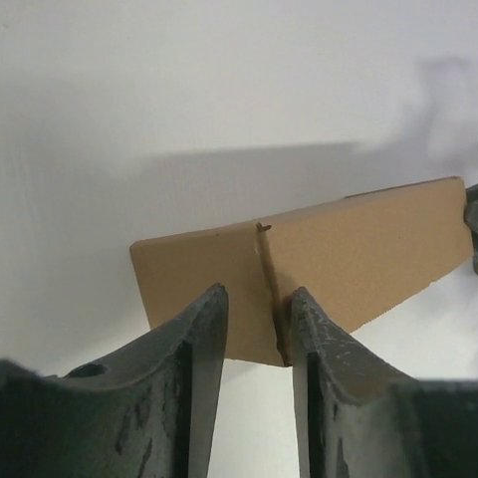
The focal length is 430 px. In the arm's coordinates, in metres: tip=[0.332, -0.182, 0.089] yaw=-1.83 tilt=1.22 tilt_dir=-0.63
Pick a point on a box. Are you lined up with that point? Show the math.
Box: at (353, 249)
Going straight down, the gripper lands at: (257, 292)
Offset right in the image: about 0.042 m
Offset up in the image: about 0.020 m
Image right, in the arm's axes = (cos(yaw), sin(yaw)) = (cos(-1.83), sin(-1.83)) = (-0.256, -0.967)
Image up, in the arm's axes = (-sin(yaw), cos(yaw)) = (0.967, -0.256)
Move = offset right * image right + offset up * image up = 0.042 * (-0.256, -0.967) + 0.020 * (0.967, -0.256) = (0.009, -0.046) m
Goal = tip + move = (0.332, -0.182) + (0.009, -0.046) = (0.341, -0.228) m
Length of the move = sqrt(0.009^2 + (-0.046)^2) = 0.047 m
Lined up (within 0.02 m)? 0.047 >= 0.02, so no
